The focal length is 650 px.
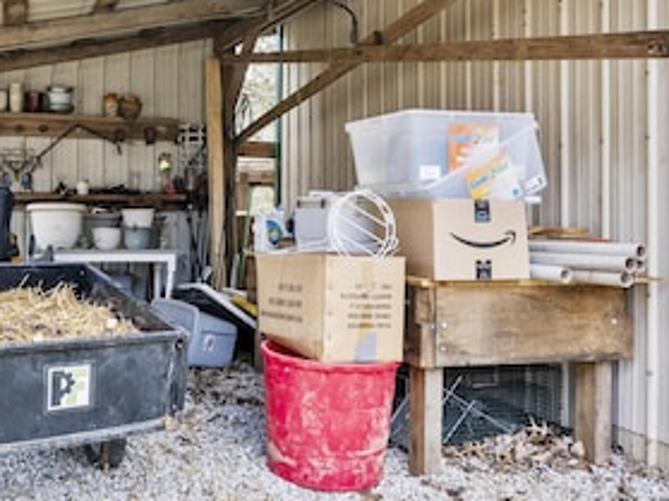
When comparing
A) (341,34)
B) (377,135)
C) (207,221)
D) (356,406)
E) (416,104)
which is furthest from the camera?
(207,221)

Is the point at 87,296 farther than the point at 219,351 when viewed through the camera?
No

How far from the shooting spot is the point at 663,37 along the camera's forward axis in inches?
91.5

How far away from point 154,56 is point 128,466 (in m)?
4.86

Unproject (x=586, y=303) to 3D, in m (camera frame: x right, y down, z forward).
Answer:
(1.01, 0.20, 3.12)

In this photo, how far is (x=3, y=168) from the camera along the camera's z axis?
5.75 metres

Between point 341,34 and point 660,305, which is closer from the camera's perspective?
point 660,305

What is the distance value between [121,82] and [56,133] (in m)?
0.89

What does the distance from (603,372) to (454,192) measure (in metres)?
1.00

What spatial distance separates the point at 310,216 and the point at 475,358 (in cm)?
111

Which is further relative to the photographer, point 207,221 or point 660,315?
point 207,221

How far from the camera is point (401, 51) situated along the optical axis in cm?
330

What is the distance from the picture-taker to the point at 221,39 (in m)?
5.97

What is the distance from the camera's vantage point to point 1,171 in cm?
576

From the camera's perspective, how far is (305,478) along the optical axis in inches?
108

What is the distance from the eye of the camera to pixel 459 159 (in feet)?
10.0

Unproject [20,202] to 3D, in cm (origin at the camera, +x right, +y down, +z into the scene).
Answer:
(-304, -45, 580)

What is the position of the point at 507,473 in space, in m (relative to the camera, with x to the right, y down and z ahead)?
(0.68, 0.92, 3.11)

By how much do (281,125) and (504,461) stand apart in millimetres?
3895

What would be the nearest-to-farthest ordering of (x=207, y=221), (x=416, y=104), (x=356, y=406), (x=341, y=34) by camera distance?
(x=356, y=406) < (x=416, y=104) < (x=341, y=34) < (x=207, y=221)

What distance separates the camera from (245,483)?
2.74 m

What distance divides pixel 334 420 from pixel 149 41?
189 inches

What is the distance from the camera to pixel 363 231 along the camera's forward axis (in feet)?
10.2
